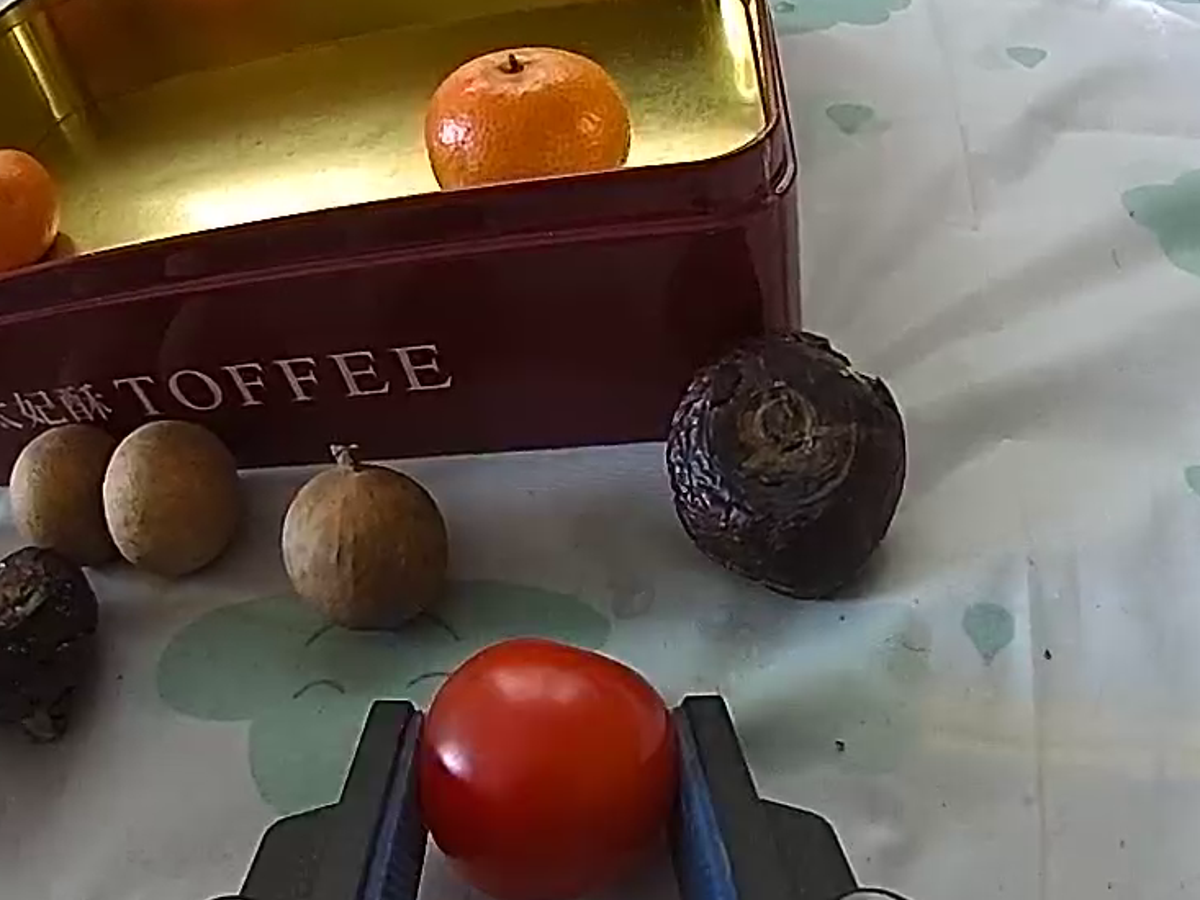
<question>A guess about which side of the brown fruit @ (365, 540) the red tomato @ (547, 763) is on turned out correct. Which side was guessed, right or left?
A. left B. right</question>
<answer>B.</answer>
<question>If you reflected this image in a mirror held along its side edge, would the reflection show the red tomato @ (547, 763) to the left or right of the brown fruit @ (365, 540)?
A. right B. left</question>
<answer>B.</answer>
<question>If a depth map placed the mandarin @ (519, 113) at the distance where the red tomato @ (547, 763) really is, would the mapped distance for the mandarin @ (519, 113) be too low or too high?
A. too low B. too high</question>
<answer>A.</answer>
